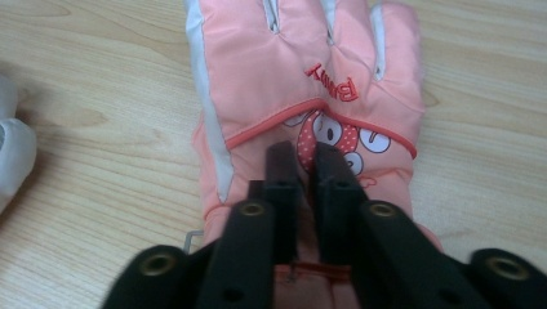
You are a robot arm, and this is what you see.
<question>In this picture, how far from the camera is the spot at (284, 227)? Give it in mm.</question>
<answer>75 mm</answer>
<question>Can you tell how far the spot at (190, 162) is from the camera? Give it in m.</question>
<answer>0.136 m</answer>
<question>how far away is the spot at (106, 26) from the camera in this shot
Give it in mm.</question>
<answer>175 mm</answer>
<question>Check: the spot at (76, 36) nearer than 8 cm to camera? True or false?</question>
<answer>false</answer>
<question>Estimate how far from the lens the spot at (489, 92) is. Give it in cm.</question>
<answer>14.4 cm</answer>
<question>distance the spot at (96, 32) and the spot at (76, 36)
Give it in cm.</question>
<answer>1.2 cm</answer>
